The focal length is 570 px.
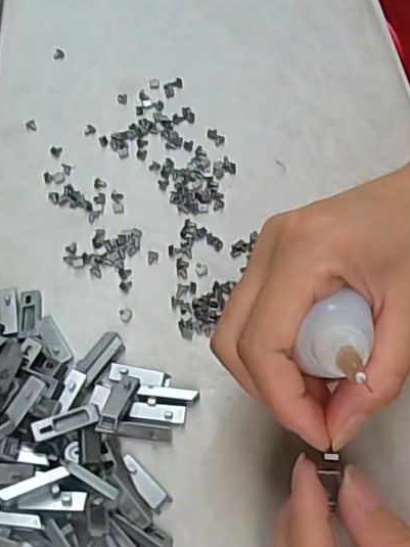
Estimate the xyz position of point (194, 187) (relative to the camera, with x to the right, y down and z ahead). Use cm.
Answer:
(-0.4, -4.3, 28.5)

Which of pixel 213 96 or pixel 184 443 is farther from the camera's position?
pixel 213 96

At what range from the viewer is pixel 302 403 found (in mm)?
177

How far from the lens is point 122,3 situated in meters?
0.348

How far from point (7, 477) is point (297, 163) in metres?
0.190

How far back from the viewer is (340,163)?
28.6 centimetres

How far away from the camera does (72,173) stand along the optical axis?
0.961 feet

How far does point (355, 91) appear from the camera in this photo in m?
0.306

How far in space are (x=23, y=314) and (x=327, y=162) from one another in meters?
0.163

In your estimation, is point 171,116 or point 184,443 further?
point 171,116

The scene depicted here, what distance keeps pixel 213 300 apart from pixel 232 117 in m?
0.108

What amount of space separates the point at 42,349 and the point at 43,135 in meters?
0.120

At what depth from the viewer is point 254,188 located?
0.930ft

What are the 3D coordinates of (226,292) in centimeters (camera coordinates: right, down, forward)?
(1.0, 0.9, 25.8)

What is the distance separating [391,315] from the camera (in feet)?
0.580

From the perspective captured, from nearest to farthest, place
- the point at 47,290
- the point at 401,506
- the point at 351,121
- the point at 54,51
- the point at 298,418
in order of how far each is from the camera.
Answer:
the point at 298,418, the point at 401,506, the point at 47,290, the point at 351,121, the point at 54,51

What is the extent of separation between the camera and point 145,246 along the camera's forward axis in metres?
0.272

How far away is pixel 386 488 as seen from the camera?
216 mm

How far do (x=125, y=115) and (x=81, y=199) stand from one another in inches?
2.23

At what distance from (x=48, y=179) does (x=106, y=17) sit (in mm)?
118

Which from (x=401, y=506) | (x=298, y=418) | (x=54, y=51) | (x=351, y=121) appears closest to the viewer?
(x=298, y=418)

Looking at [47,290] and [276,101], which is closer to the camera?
[47,290]

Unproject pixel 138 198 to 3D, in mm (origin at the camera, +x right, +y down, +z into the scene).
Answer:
(-32, -37, 285)
